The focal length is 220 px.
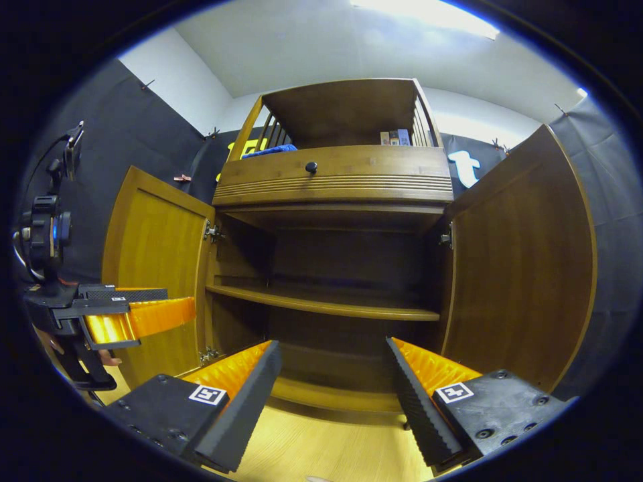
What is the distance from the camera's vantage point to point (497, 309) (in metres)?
0.17

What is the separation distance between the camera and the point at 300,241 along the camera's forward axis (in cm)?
79.2

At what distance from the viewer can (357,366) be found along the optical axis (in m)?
0.64

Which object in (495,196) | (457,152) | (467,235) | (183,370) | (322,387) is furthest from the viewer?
(457,152)

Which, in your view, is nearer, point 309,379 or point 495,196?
point 495,196

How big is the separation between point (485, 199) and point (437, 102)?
169.3 cm

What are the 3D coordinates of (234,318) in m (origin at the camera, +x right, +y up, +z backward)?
(-0.271, -0.272, -0.587)

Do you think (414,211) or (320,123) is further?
(320,123)

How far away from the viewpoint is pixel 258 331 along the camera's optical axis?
2.316ft

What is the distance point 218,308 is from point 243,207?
32.0 cm

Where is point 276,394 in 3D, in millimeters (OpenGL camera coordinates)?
(-120, -445, -408)

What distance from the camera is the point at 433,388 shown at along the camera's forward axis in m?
0.07

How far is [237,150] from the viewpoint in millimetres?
571

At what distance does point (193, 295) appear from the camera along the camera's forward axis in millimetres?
435

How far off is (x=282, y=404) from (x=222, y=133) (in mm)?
1567

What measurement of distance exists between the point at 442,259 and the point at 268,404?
639 mm

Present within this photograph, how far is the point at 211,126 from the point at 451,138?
1.81 m

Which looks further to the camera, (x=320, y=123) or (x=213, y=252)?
(x=320, y=123)

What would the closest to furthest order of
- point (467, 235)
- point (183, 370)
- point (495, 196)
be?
point (495, 196) → point (467, 235) → point (183, 370)

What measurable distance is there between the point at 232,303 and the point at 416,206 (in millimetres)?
575

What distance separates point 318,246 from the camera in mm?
769

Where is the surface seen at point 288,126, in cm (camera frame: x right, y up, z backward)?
(-15.5, 59.0, -83.8)

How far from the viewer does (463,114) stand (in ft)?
3.53
